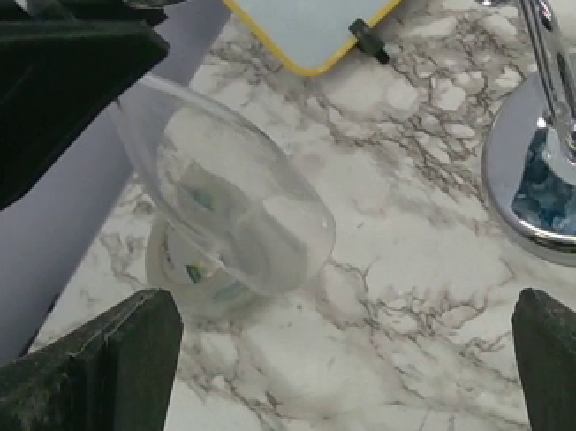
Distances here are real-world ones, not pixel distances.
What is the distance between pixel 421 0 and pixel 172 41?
27.8cm

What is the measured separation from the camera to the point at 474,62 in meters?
0.514

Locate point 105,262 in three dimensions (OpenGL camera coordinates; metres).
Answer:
(-0.168, -0.044, -0.669)

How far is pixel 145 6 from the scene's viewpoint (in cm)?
21.5

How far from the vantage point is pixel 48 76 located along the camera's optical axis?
0.211 m

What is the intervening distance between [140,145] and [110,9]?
0.054m

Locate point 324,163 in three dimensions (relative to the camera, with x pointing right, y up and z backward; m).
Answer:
(0.030, 0.042, -0.559)

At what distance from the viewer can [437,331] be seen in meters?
0.444

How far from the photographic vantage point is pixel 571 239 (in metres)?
0.397

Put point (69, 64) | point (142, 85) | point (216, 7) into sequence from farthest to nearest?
point (216, 7), point (142, 85), point (69, 64)

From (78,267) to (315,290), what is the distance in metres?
0.281

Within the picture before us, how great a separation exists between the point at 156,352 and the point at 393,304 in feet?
1.147

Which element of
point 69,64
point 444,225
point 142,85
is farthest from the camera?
point 444,225

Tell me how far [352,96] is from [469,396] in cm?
26.9

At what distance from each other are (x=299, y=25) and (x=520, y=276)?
27.1 centimetres

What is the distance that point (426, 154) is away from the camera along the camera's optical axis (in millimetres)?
505

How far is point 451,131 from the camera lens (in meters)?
0.501

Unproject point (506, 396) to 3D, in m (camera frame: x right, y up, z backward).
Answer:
(0.130, -0.108, -0.400)

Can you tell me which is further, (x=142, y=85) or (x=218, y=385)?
(x=218, y=385)

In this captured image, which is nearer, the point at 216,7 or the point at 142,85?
the point at 142,85

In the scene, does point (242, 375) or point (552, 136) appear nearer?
point (552, 136)

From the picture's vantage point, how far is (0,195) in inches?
9.07

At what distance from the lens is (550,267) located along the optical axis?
417mm
